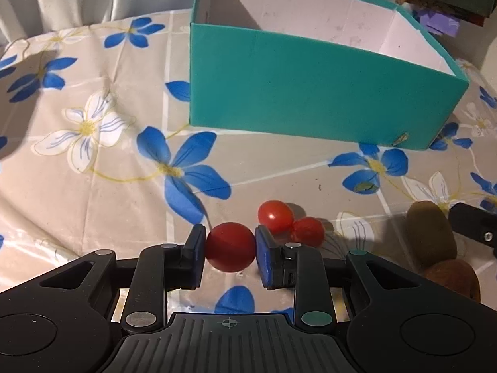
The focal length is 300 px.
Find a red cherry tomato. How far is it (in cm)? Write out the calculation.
Position in the image: (230, 251)
Endpoints: (230, 222), (230, 273)
Apparent size = 273 − 222 = 51 px
Physical size ≈ 2.4 cm
Depth = focal length × physical size / apparent size = 300 × 2.4 / 51 = 14.1 cm
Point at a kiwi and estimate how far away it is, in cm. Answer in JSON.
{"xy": [431, 236], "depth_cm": 19.9}
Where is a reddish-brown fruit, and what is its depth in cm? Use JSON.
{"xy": [452, 280], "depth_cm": 15.4}
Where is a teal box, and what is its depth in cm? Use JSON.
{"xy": [315, 96], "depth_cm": 25.9}
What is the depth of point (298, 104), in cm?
26.9
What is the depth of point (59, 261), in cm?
19.0
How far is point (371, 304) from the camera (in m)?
0.06
